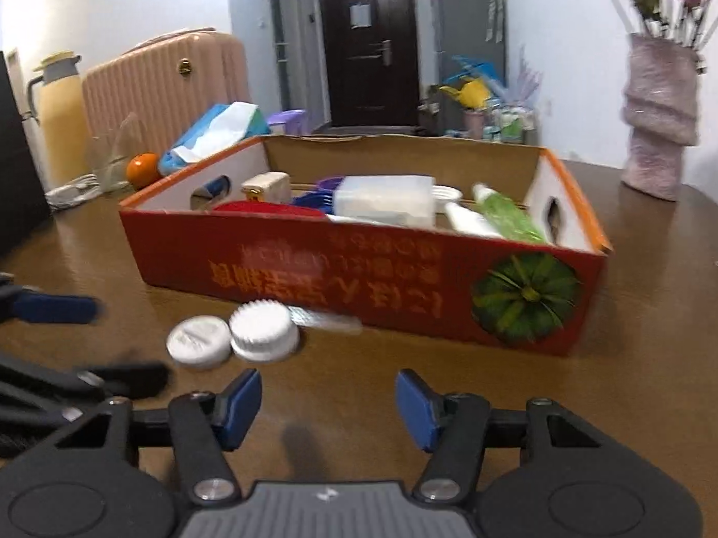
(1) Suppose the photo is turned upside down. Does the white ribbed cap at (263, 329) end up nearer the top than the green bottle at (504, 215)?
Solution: Yes
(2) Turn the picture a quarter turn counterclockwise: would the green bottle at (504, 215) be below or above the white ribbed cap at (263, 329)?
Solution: Above
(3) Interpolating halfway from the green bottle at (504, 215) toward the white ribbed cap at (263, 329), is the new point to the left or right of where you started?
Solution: Left
